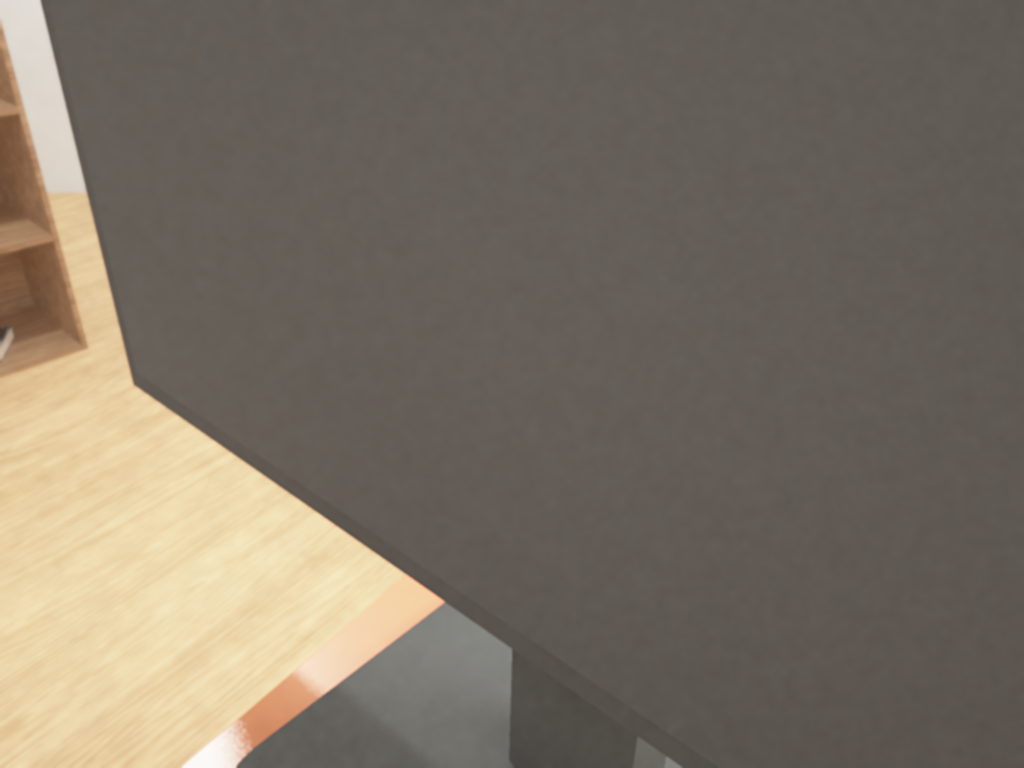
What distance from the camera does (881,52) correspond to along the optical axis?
0.481ft

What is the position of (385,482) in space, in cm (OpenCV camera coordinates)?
(-4.5, 3.5, 30.9)

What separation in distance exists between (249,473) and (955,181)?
1.596 metres

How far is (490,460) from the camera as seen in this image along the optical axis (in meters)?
0.263

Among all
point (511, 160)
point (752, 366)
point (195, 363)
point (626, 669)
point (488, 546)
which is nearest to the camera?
point (752, 366)

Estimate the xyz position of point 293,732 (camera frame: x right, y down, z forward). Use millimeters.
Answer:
(-91, 144, 357)

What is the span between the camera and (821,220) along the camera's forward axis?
0.165 m

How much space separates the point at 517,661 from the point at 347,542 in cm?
119.4

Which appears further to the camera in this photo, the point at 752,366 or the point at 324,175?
the point at 324,175

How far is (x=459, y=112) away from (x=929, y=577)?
0.152m

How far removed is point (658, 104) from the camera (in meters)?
0.179

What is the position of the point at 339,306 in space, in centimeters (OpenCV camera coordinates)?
(-5.7, -2.6, 28.6)

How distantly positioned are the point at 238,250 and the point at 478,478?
0.419 feet

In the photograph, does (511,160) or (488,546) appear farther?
(488,546)

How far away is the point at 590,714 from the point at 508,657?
101 millimetres

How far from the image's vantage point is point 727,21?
0.162m

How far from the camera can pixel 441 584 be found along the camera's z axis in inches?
12.26

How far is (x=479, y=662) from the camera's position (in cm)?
39.0

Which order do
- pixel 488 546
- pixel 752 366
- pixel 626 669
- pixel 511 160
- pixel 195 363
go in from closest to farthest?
pixel 752 366 < pixel 511 160 < pixel 626 669 < pixel 488 546 < pixel 195 363

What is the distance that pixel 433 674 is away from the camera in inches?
15.10

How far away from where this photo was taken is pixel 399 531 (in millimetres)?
316

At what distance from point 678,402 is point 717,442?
0.043 feet

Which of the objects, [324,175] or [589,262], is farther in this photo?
[324,175]
